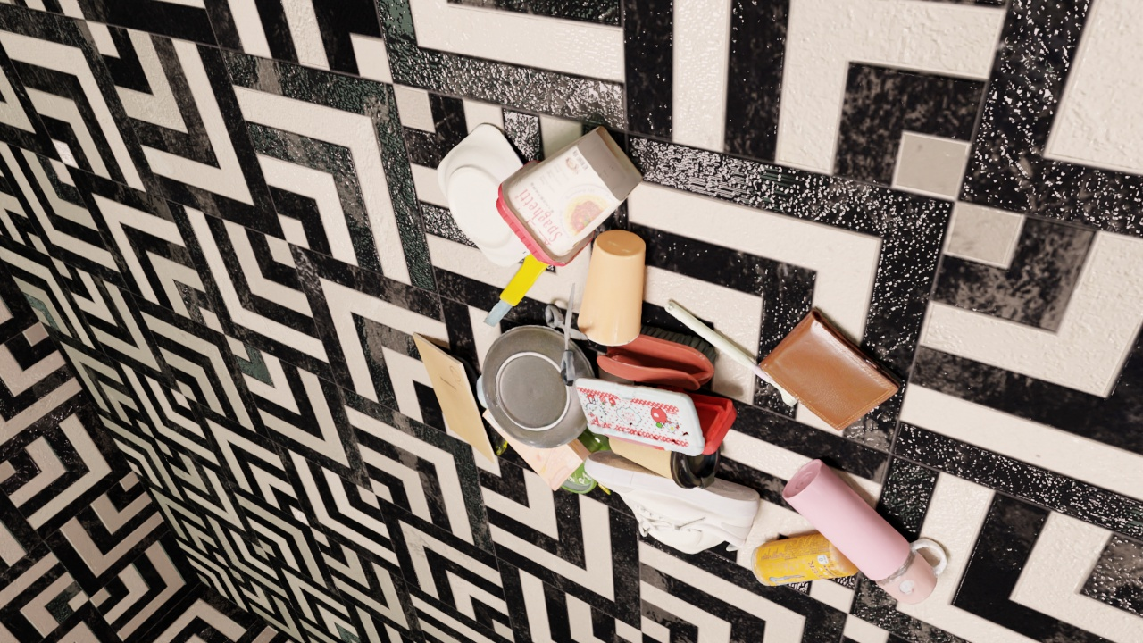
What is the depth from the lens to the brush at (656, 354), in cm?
100.5
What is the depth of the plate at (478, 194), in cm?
102.5
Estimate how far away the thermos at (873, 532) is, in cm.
98.7
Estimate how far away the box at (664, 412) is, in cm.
101.7
